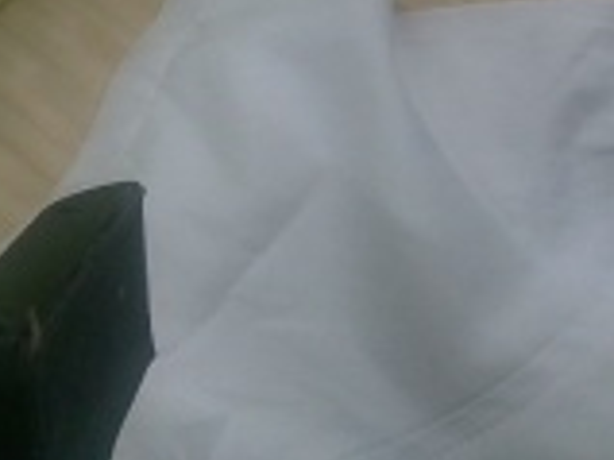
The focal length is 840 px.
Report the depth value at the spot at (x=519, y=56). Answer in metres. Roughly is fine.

0.17

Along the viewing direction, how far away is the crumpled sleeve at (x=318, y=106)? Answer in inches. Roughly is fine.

6

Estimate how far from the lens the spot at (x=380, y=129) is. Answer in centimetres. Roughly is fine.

16

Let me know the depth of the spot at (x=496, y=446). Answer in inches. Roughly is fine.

6

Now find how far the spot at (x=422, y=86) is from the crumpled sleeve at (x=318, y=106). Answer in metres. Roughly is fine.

0.03

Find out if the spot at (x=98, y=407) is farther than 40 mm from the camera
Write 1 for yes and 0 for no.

1

